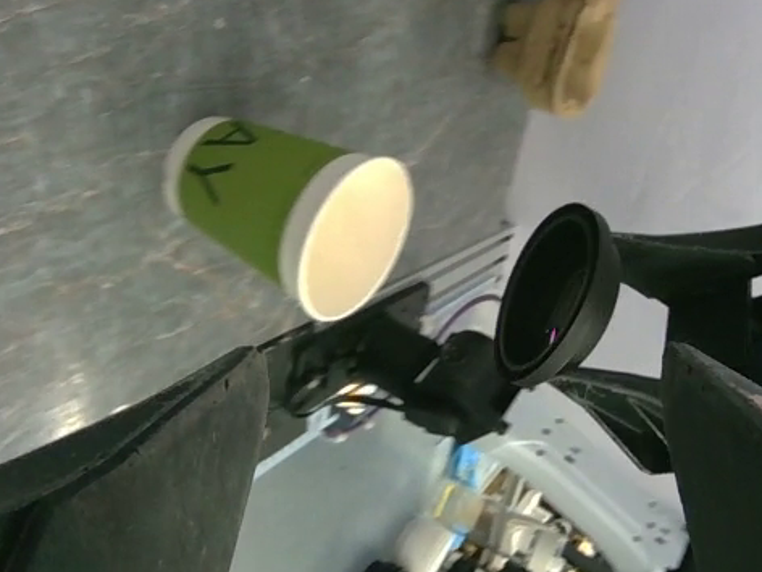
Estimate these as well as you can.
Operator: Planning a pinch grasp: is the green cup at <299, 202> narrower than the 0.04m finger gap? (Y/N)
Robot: N
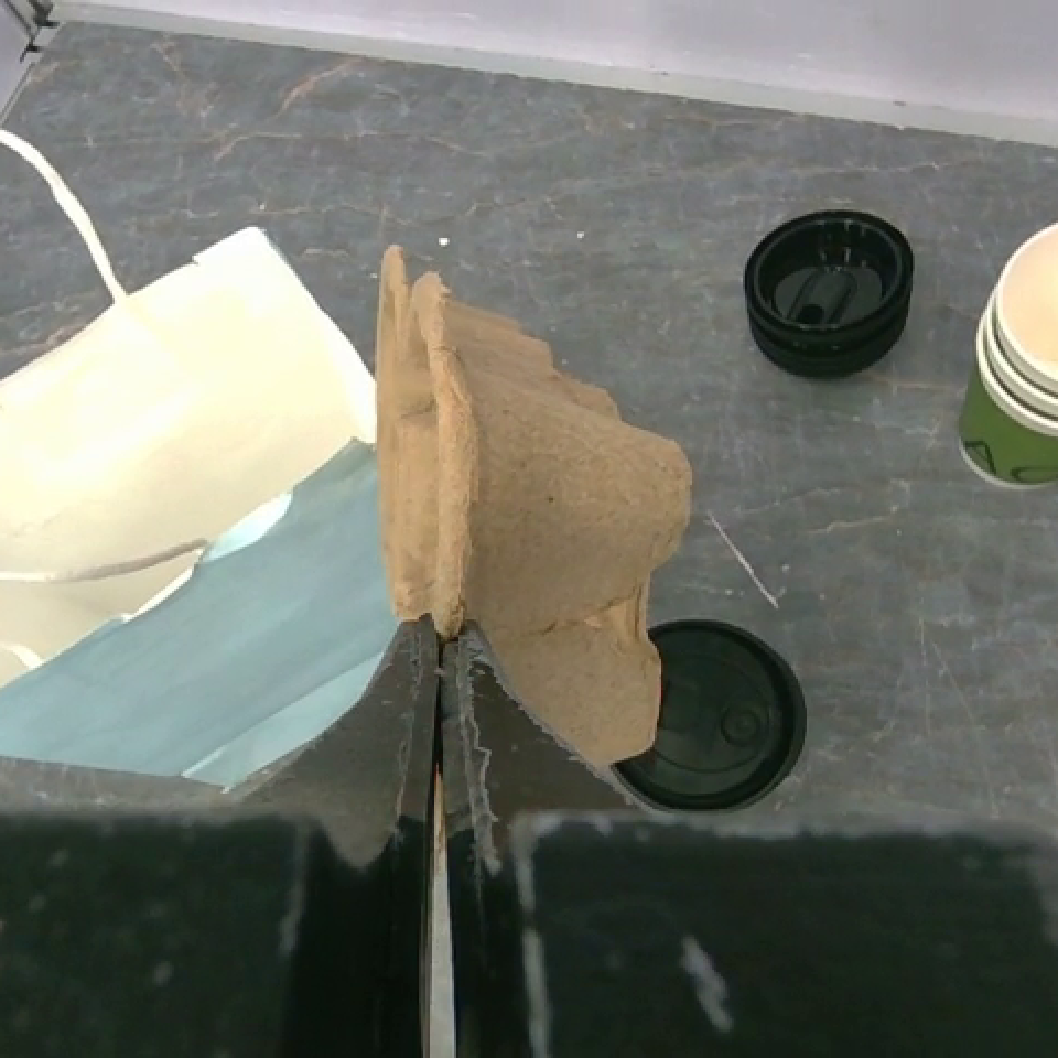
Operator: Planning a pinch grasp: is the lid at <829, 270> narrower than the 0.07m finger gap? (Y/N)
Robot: N
